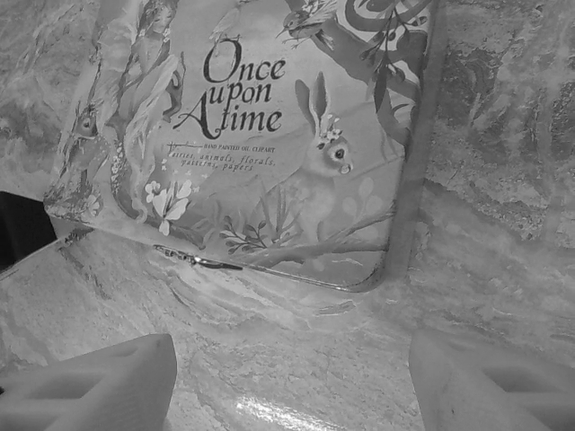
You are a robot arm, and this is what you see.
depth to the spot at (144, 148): 8.5 inches
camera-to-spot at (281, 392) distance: 9.3 inches
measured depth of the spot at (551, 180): 7.5 inches
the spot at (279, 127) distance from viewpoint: 6.8 inches
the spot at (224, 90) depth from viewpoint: 7.7 inches
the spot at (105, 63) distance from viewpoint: 9.7 inches
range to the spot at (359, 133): 6.0 inches
